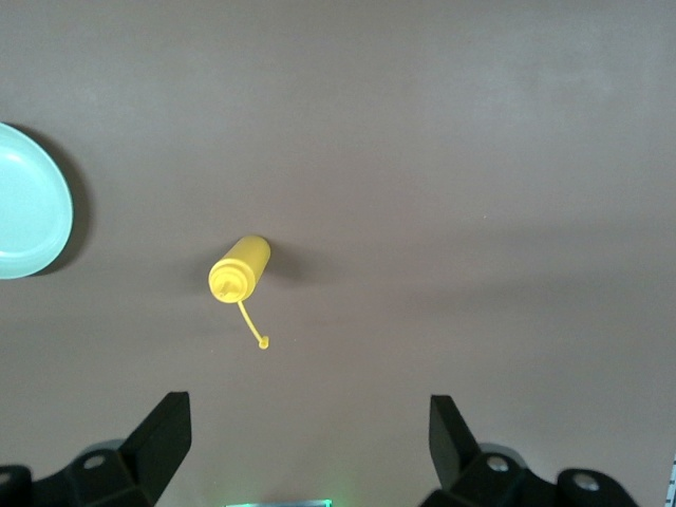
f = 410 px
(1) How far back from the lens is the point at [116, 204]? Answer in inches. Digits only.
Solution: 20.9
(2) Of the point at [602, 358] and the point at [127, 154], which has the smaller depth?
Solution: point at [127, 154]
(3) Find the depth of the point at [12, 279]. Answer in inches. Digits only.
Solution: 21.7
